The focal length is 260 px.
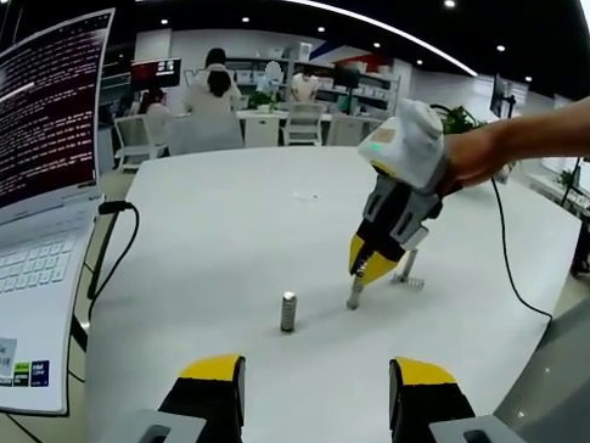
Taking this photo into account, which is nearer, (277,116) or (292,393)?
(292,393)

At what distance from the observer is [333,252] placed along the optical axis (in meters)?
0.44

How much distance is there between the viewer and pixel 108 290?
1.028ft

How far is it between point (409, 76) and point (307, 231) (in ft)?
25.61

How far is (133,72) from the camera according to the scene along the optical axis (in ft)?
7.61

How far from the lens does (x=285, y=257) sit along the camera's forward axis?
42.1cm

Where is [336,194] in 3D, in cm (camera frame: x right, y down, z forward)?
(11.2, -7.5, 69.5)

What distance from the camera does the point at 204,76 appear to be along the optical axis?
6.952 feet

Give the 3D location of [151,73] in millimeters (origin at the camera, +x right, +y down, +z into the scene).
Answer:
(-1830, -1862, 2465)

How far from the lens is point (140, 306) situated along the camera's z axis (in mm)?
297

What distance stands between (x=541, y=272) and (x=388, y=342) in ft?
1.67

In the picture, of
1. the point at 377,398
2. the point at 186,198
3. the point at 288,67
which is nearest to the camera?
the point at 377,398

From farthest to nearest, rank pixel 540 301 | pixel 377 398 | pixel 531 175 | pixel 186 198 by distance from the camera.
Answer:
pixel 531 175
pixel 186 198
pixel 540 301
pixel 377 398

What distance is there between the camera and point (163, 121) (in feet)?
6.53

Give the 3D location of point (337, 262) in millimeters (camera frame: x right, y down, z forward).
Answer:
(70, 67, 417)

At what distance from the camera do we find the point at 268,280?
369 millimetres

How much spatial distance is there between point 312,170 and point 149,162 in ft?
2.22

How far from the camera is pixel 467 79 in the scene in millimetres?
4741

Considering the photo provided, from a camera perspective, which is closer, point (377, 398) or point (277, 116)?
point (377, 398)

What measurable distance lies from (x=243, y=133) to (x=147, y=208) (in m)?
2.57

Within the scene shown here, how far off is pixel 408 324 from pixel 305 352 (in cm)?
14.4

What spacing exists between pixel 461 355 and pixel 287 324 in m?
0.23
